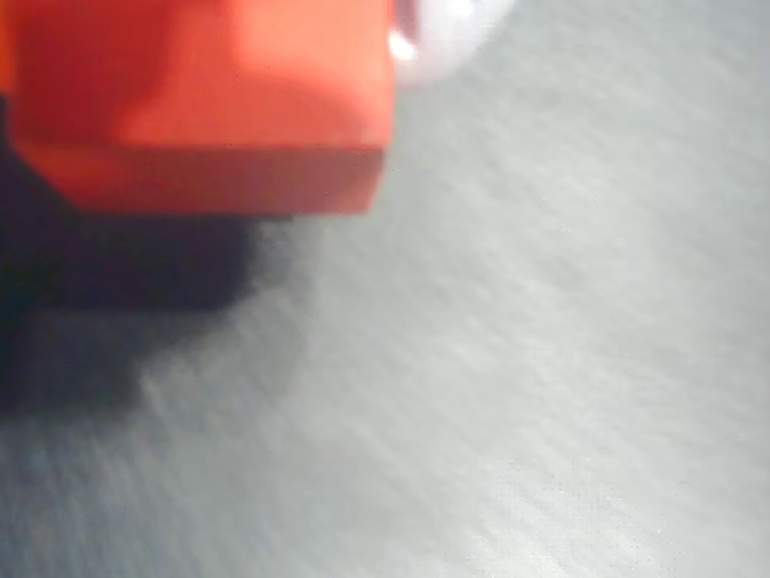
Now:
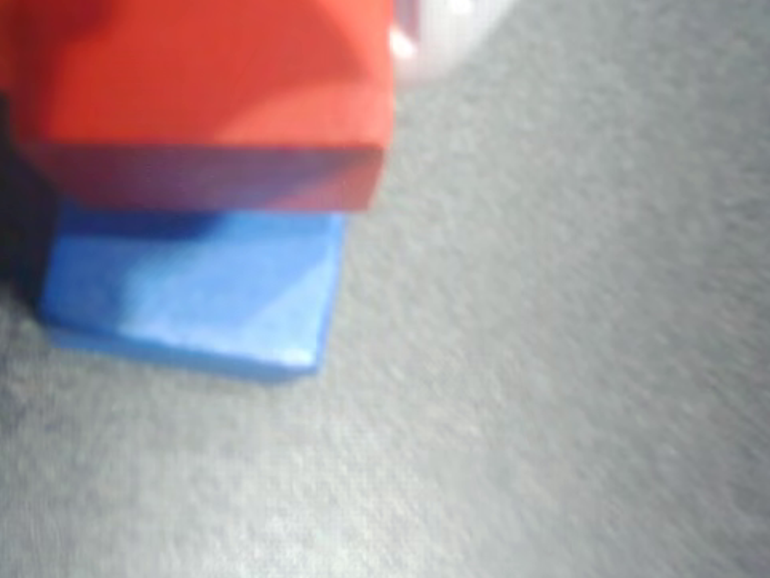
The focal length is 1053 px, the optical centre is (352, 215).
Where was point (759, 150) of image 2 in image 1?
out of view
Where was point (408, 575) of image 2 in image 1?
out of view
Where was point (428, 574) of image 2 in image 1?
out of view
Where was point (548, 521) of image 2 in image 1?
out of view
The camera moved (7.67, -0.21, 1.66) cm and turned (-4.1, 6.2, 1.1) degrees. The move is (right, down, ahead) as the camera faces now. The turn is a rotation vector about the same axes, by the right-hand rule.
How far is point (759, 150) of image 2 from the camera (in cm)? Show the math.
Match in image 1: out of view, so can't triangulate
Estimated depth ≈ 9.6 cm
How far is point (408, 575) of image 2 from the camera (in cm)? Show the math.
Match in image 1: out of view, so can't triangulate
Estimated depth ≈ 8.1 cm
